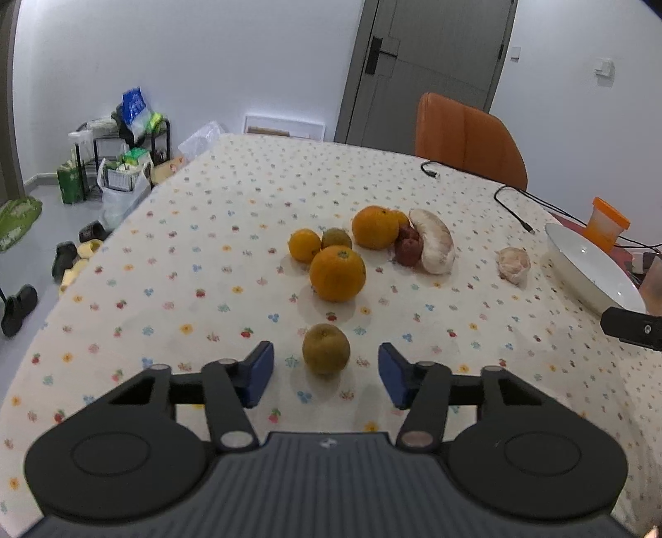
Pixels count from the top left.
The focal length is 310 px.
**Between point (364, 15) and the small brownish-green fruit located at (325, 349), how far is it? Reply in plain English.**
Roughly 1.744 m.

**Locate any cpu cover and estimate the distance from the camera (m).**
The camera can't see the cpu cover from here.

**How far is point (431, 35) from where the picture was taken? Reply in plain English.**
1.236 m or so.

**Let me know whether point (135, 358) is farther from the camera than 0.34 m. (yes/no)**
No.

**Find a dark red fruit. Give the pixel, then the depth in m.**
(408, 250), 0.258 m

